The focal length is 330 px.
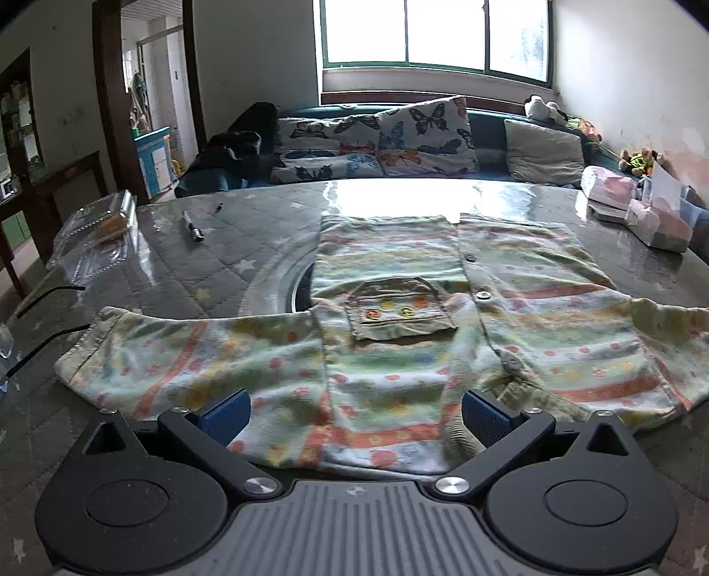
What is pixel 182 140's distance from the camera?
10.773 feet

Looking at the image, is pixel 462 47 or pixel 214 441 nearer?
pixel 214 441

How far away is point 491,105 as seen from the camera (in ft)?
6.534

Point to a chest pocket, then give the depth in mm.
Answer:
(399, 314), 271 mm

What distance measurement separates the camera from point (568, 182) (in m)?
1.588

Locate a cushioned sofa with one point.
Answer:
(399, 137)

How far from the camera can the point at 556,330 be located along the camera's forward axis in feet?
0.800

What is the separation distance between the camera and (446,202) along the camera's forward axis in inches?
18.42

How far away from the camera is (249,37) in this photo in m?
1.418

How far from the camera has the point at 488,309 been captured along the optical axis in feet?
0.868

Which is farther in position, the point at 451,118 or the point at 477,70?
the point at 477,70

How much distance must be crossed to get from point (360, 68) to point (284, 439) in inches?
107.54

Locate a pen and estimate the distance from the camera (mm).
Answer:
(193, 230), 408 mm

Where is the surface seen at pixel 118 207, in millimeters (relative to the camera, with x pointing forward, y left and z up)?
(355, 332, 146)

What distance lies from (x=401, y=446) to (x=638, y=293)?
33.9 cm

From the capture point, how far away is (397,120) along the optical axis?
163.6 cm

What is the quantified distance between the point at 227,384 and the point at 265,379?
0.027 metres

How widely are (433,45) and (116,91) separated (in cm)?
251.5

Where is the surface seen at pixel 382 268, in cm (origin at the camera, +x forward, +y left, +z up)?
(33.0, -2.5, 4.3)

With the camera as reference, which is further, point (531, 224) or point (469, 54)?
point (469, 54)

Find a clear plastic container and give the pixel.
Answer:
(98,225)
